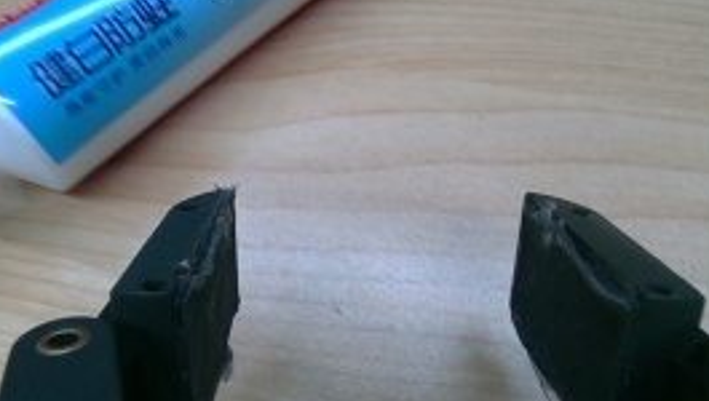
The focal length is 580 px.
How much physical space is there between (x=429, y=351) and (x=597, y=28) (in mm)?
104

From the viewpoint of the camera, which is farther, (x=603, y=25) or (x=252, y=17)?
(x=603, y=25)

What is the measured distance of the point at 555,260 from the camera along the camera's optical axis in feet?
0.28

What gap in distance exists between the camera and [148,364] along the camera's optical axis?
2.68 inches

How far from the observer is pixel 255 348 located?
0.12m

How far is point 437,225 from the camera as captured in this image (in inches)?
5.19

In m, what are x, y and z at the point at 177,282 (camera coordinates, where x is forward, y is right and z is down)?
(0.069, -0.021, 0.010)

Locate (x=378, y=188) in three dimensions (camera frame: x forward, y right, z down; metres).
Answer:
(0.137, 0.005, -0.003)

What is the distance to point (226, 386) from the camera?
113 millimetres

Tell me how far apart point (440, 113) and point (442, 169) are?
17 millimetres

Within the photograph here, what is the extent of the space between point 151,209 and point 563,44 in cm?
11.6

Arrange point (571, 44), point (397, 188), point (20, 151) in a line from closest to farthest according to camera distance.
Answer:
point (20, 151)
point (397, 188)
point (571, 44)

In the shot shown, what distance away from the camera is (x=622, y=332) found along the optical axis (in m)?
0.07

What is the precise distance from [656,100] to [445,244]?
0.07 meters

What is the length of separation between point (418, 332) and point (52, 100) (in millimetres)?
87

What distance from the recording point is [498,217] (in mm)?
133

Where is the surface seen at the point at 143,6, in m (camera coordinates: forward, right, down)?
(0.122, -0.045, -0.041)

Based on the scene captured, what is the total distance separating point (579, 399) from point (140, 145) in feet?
0.37

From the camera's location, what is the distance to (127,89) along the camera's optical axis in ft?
0.40

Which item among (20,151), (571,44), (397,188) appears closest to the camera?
(20,151)

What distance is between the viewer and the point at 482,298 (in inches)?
4.86

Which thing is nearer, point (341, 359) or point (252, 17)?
point (341, 359)
